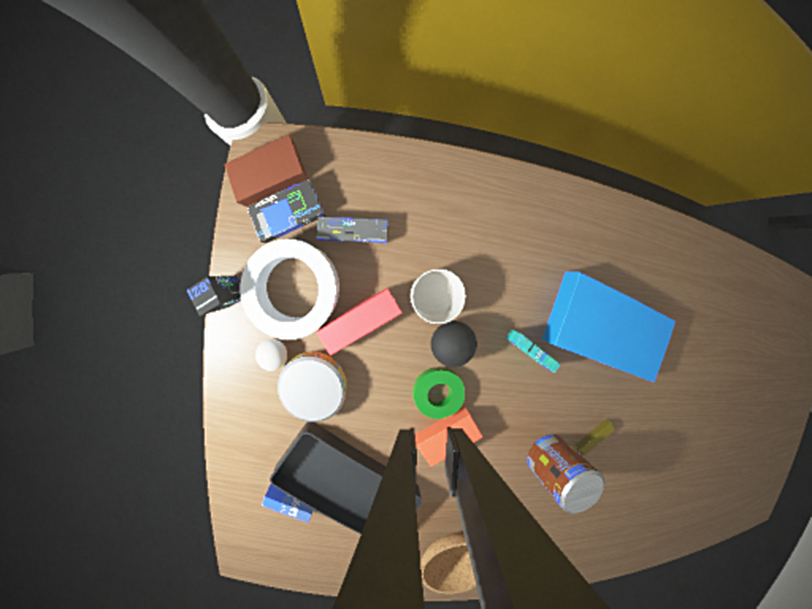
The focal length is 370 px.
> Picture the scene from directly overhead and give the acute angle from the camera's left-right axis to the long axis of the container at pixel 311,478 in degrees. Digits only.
36
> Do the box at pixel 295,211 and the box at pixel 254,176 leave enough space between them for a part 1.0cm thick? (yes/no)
No.
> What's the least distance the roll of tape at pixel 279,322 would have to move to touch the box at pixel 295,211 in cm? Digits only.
1.0
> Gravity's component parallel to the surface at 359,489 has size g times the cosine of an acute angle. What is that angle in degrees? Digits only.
90
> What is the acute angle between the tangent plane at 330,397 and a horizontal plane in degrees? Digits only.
1
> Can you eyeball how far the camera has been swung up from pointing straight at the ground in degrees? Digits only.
7
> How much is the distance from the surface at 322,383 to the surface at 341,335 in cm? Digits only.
6.3
